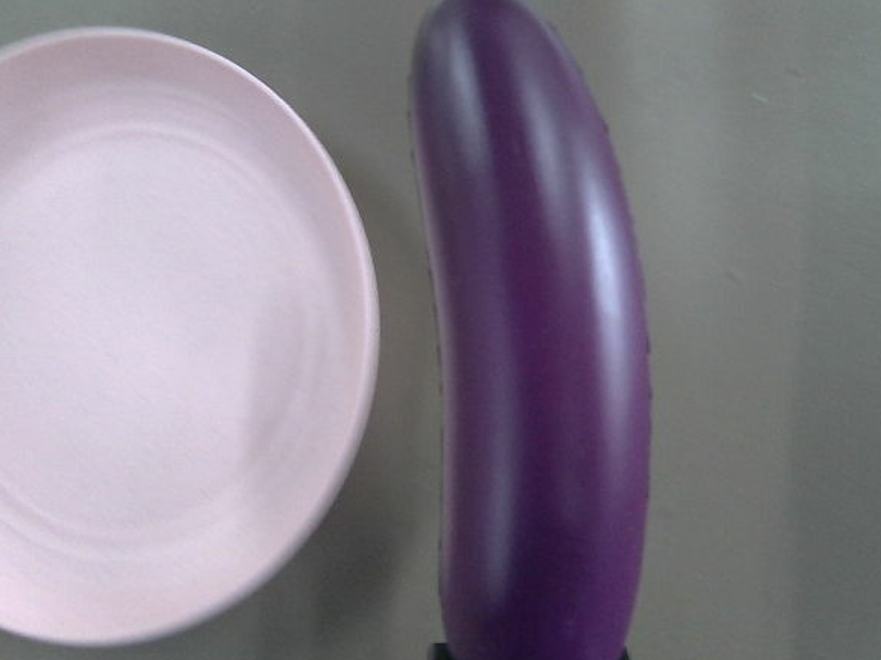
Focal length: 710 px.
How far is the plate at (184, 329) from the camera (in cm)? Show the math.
True size ≈ 22.6 cm
Edges: (184, 41), (184, 625)
Size in pixels = 625 - 41 = 584 px
Depth = focal length * true size / size in pixels = 710 * 22.6 / 584 = 27.5 cm
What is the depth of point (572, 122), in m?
0.12
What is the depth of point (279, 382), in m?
0.28
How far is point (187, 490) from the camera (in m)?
0.28
